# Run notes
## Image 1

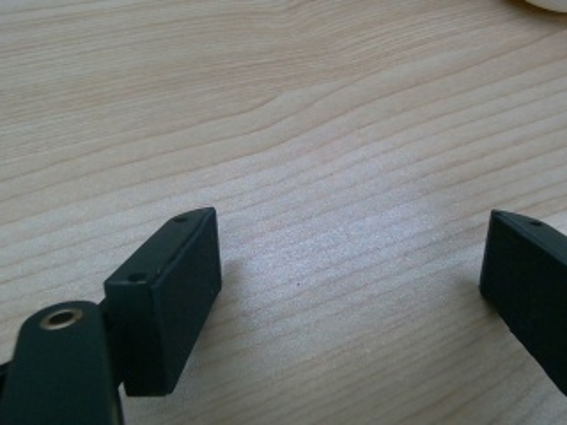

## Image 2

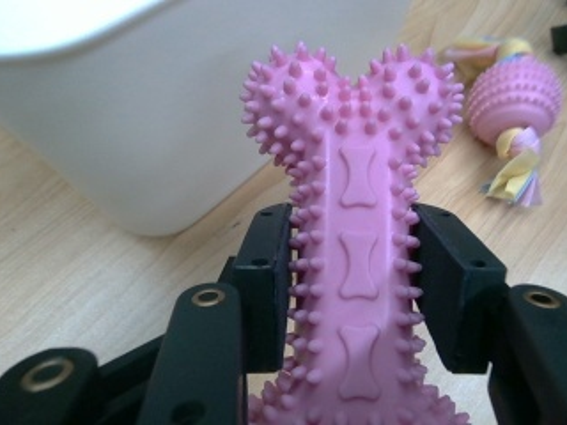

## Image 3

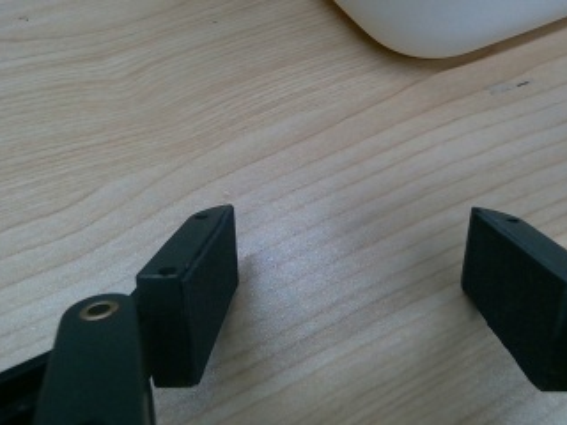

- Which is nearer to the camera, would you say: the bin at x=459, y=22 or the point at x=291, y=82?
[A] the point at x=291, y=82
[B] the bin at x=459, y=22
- B
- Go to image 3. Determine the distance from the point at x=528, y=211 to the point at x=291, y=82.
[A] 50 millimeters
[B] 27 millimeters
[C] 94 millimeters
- C
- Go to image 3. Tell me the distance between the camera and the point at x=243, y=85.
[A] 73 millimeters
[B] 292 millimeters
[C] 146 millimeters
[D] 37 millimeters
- C
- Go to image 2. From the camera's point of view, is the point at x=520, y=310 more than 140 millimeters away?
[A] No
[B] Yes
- A
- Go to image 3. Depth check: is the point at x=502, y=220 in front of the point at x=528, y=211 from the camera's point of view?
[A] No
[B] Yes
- B
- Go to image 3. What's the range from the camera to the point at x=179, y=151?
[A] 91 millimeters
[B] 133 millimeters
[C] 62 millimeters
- B
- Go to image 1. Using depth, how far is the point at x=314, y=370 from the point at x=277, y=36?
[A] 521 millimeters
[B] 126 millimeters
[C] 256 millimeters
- B
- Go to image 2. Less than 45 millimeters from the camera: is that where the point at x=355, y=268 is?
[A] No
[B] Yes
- A
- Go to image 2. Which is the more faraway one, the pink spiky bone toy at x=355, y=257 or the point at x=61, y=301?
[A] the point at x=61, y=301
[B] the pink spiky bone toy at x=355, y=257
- A
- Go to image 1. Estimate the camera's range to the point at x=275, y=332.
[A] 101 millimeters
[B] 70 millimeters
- A
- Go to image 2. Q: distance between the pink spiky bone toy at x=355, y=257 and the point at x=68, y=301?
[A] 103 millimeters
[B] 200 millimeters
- B
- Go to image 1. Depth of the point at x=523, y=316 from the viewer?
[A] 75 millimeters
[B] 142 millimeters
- A
